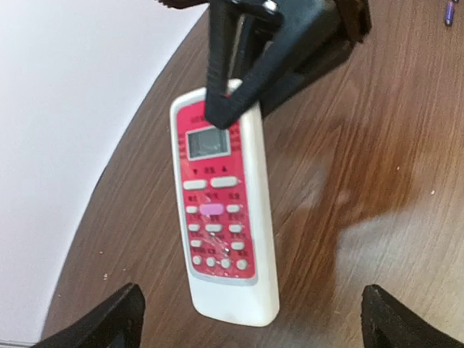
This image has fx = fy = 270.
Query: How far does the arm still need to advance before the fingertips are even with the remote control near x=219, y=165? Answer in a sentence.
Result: In the gripper's forward direction, the gap from the tips to the remote control near x=219, y=165 measures 62mm.
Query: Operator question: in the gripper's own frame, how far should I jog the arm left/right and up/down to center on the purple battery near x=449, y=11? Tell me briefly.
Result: The gripper should go 265mm right and 163mm up.
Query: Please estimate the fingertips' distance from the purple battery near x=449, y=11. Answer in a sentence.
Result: The distance from the fingertips to the purple battery near x=449, y=11 is 404mm.
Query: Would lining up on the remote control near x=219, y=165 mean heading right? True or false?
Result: false
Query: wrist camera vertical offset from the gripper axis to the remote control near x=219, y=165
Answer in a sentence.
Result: To bring the jaws onto the remote control near x=219, y=165 vertically in the wrist view, the gripper should travel 28mm up.
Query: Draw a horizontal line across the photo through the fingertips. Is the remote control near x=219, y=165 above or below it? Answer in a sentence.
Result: The remote control near x=219, y=165 appears above the fingertips in the photo.
